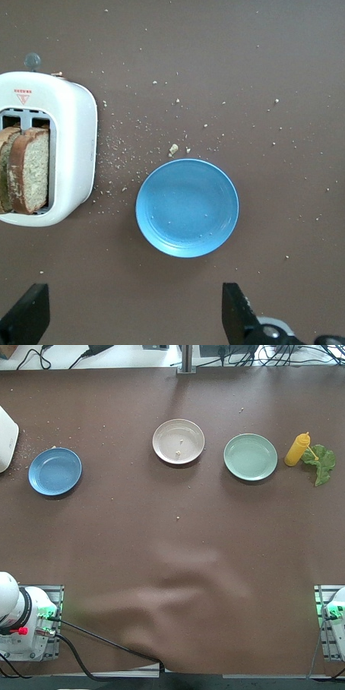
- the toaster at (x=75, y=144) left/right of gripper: left
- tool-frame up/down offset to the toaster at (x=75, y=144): up: 0.087 m
